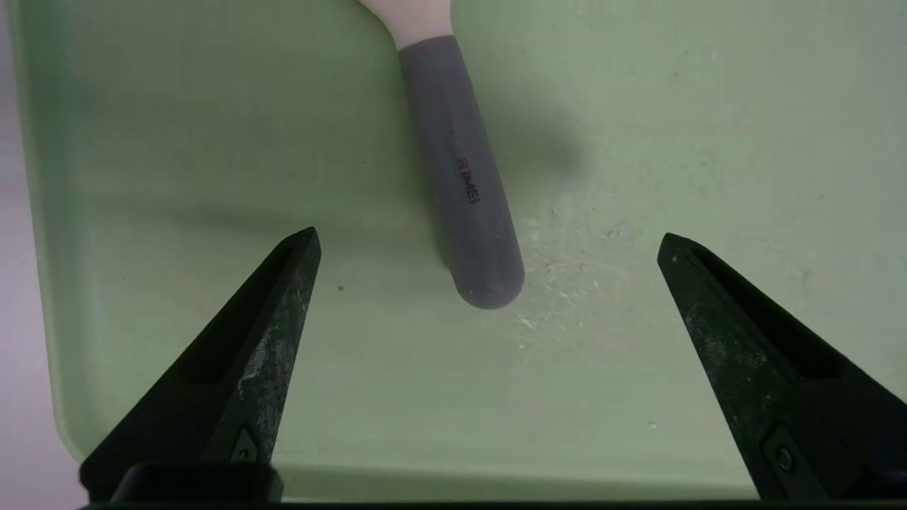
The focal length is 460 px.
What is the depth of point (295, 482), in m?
0.184
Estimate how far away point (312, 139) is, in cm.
14.6
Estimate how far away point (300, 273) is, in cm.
10.6
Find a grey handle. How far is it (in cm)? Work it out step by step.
Pixel: (477, 224)
Endpoints: (429, 39), (497, 307)
Span in pixels = sqrt((497 - 429)**2 + (307 - 39)**2) = 276 px
True span ~ 8.4 cm
Depth = focal length * true span / span in pixels = 460 * 8.4 / 276 = 14.0 cm
